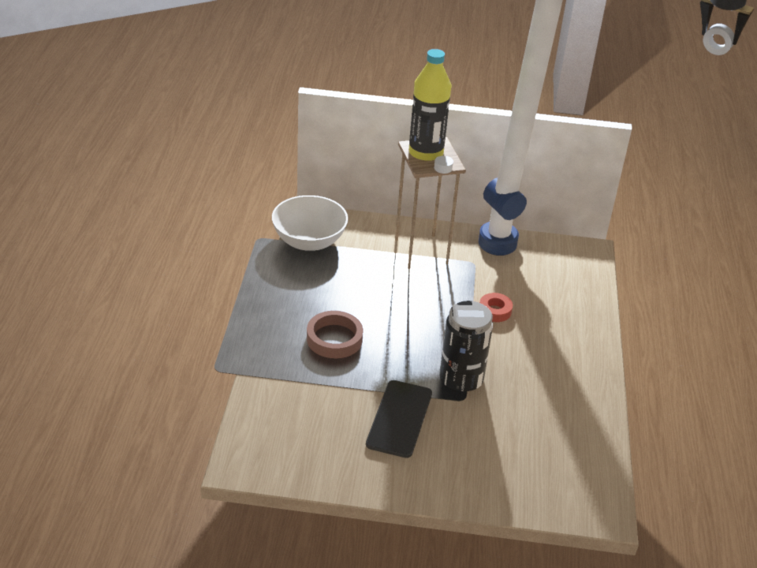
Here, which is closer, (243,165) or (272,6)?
(243,165)

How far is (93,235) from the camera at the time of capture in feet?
11.11

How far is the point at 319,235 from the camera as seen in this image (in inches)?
85.39

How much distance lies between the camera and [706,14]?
212.2 cm

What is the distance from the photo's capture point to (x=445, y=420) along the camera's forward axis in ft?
5.93

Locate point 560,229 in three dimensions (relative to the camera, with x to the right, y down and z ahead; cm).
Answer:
(39.8, -11.8, 240.2)

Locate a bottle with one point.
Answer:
(430, 109)

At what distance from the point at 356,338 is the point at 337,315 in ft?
0.23

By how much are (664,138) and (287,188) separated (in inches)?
56.08

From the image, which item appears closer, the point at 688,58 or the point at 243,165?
the point at 243,165

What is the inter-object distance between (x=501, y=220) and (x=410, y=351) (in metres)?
0.36

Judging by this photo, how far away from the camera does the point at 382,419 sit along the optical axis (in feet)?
5.87

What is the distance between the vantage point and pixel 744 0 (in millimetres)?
2065

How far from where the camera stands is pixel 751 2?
5.00m

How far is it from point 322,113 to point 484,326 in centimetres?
72.6

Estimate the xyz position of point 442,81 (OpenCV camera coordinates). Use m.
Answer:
(0.112, -0.352, 1.910)

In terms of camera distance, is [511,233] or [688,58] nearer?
[511,233]

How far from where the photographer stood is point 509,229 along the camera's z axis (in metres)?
2.14
